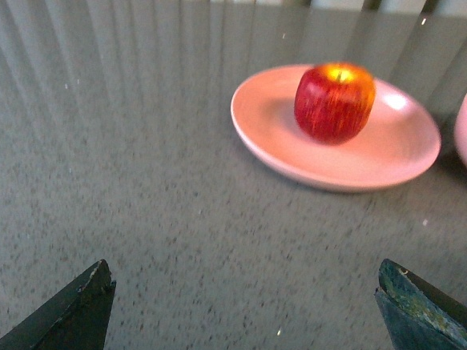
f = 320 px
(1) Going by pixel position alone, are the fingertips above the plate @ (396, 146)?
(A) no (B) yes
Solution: A
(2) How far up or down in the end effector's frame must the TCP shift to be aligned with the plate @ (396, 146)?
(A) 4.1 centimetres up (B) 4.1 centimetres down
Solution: B
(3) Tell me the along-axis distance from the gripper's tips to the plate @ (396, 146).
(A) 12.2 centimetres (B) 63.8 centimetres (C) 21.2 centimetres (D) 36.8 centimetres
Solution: C
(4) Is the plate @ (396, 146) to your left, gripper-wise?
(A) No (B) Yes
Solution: A
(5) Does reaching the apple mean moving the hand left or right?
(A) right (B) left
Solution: A
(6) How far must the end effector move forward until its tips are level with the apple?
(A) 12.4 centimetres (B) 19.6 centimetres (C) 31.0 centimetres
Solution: B
